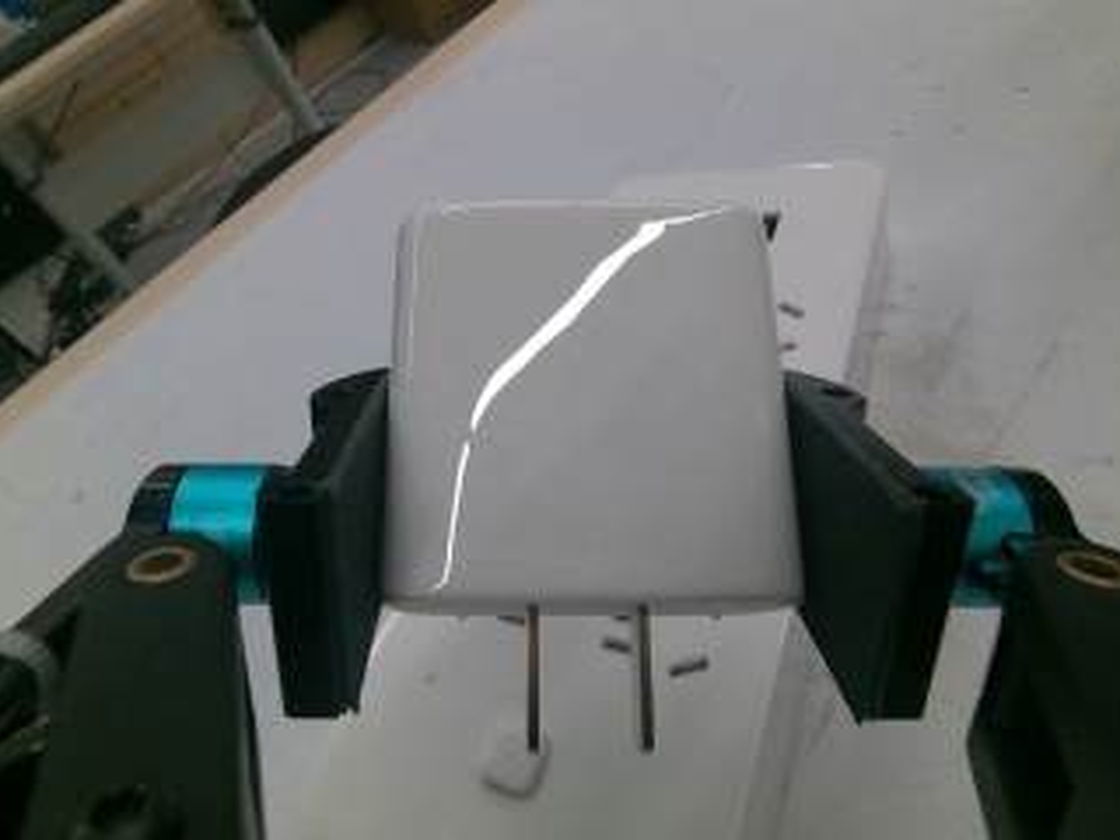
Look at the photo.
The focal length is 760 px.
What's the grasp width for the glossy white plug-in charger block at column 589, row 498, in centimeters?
3.9 cm
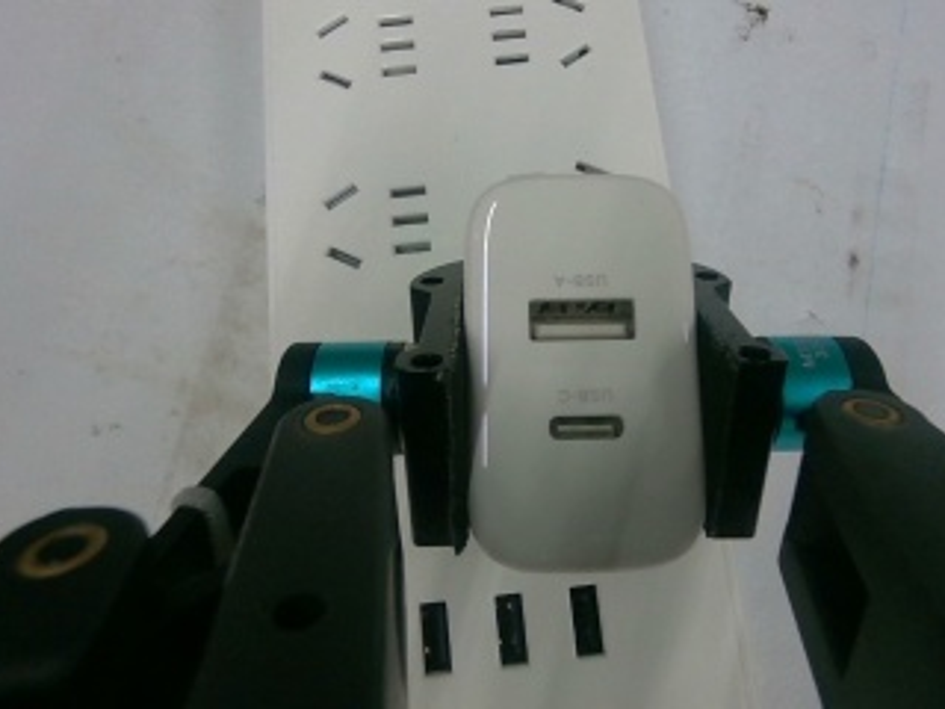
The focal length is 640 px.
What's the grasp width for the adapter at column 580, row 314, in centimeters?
3.2 cm
